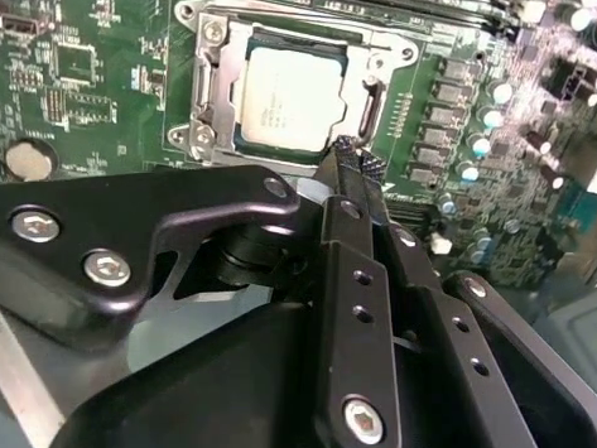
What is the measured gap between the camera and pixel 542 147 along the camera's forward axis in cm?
22.6

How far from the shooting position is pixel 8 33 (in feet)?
0.67

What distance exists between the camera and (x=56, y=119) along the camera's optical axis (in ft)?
0.74

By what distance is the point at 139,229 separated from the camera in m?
0.08

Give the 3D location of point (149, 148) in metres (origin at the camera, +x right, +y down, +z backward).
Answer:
(-0.070, -0.035, -0.235)

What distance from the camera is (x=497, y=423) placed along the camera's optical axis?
72 mm

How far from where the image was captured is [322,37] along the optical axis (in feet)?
0.67

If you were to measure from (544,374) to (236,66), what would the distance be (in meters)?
0.16

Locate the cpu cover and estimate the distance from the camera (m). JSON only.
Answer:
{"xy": [212, 72], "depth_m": 0.210}

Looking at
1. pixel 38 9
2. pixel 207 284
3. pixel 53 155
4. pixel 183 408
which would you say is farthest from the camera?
pixel 53 155

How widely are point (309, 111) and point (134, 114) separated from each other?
79 mm

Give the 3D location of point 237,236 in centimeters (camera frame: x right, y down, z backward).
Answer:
(-1.3, 0.3, -10.7)

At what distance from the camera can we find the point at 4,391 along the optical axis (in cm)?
7.3

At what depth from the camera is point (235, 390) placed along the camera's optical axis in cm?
6.8

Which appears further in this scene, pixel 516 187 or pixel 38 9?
pixel 516 187

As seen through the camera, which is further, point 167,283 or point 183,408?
point 167,283

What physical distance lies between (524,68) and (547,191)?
0.225 ft

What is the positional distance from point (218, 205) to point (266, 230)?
1.6 cm
